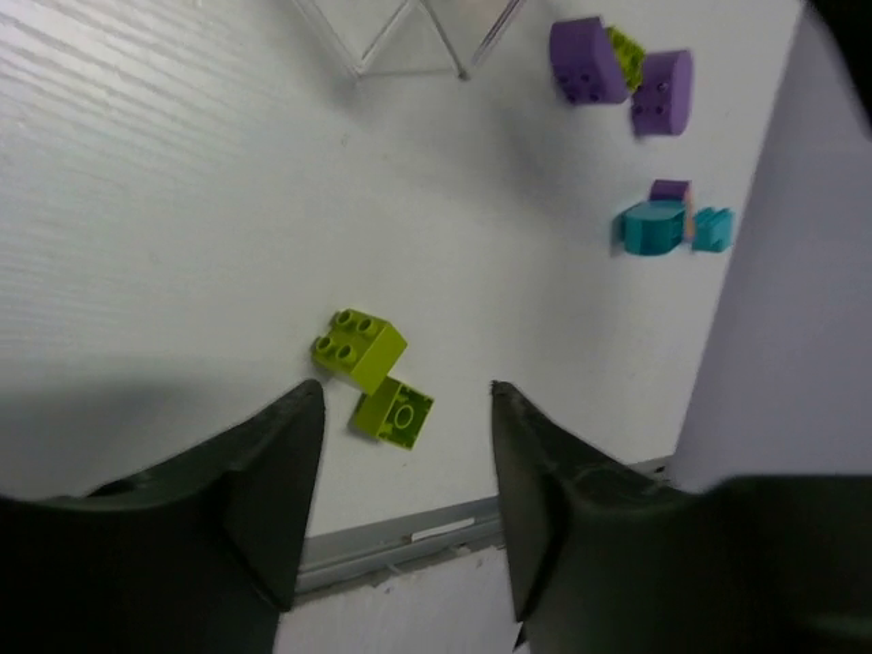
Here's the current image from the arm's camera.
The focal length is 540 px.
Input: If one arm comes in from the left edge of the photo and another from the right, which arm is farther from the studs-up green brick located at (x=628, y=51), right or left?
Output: left
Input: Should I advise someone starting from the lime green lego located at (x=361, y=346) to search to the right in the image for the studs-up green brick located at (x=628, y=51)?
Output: yes
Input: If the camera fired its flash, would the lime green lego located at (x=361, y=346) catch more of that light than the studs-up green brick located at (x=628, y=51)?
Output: yes
